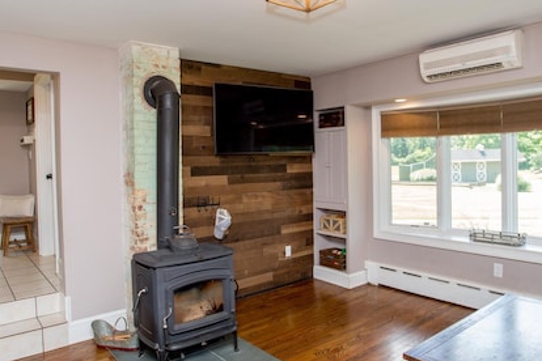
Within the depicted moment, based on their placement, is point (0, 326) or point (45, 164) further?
point (45, 164)

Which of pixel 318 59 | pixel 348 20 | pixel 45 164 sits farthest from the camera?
pixel 45 164

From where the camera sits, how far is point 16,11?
2.61 metres

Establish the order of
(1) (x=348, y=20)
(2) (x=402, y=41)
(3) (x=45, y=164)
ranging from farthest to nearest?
(3) (x=45, y=164)
(2) (x=402, y=41)
(1) (x=348, y=20)

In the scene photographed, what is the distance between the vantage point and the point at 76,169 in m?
3.34

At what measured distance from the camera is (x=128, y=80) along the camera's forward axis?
3383mm

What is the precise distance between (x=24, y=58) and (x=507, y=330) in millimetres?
3638

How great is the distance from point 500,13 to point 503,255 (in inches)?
79.2

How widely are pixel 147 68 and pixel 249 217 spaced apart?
5.93 ft

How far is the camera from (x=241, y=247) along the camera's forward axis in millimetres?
4306

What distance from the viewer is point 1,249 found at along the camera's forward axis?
512 centimetres

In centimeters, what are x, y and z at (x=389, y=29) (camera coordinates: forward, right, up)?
(305, 89, 114)

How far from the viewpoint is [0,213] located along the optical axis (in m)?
5.22

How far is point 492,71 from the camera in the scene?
317cm

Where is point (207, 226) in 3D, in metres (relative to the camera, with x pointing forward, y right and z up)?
(4.04, -0.61, -0.45)

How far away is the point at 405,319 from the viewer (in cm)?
361

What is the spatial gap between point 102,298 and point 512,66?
3710 mm

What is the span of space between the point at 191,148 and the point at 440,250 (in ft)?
8.52

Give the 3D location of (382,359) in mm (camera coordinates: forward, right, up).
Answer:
(2937, 793, -1261)

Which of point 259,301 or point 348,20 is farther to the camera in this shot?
point 259,301

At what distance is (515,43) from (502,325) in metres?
1.96

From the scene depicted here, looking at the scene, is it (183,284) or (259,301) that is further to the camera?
(259,301)

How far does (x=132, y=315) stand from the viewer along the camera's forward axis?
352 centimetres
